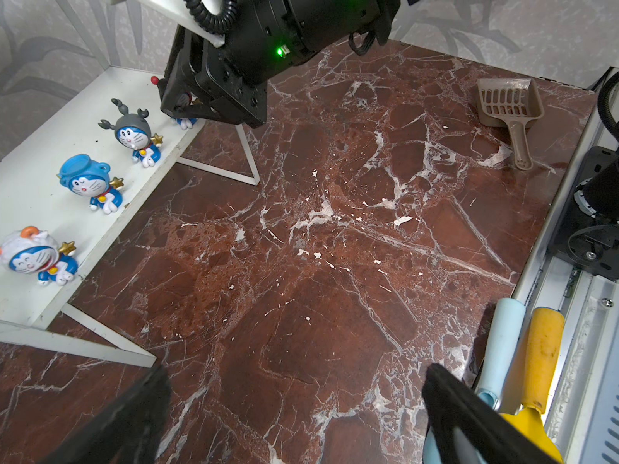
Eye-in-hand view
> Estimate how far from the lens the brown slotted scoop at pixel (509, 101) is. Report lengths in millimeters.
467mm
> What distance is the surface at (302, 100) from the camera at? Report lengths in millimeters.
539mm
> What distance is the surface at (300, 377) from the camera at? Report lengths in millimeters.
302mm
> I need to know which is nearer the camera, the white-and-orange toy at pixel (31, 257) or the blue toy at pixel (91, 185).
the white-and-orange toy
